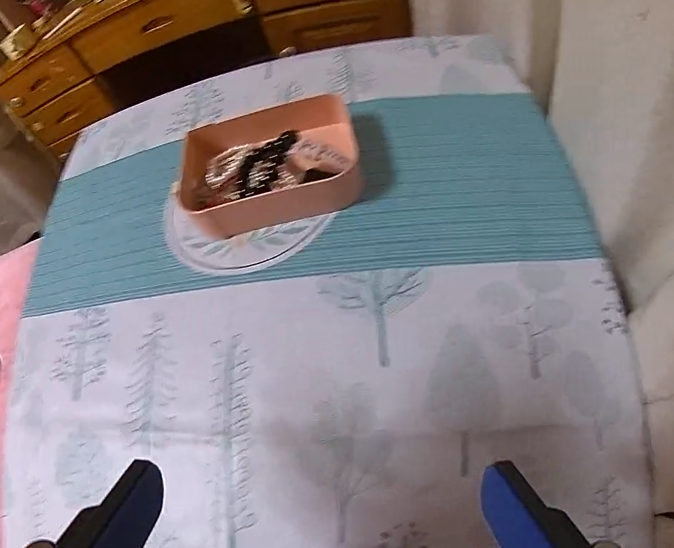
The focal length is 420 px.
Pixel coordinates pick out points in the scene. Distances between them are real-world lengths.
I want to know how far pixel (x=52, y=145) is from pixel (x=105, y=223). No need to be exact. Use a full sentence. From pixel (x=52, y=145) to pixel (x=105, y=223) it is 0.99 metres.
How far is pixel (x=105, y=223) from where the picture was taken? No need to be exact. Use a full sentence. The camera is separated from pixel (x=105, y=223) by 0.46 metres.
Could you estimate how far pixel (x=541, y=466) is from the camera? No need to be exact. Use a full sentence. Relative to the camera, pixel (x=541, y=466) sits at a depth of 0.26 metres.
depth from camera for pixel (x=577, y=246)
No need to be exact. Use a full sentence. The depth of pixel (x=577, y=246) is 0.33 metres.
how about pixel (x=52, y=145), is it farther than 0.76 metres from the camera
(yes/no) Yes.
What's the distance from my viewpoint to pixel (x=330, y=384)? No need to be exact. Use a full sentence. The depth of pixel (x=330, y=384) is 0.32 metres.
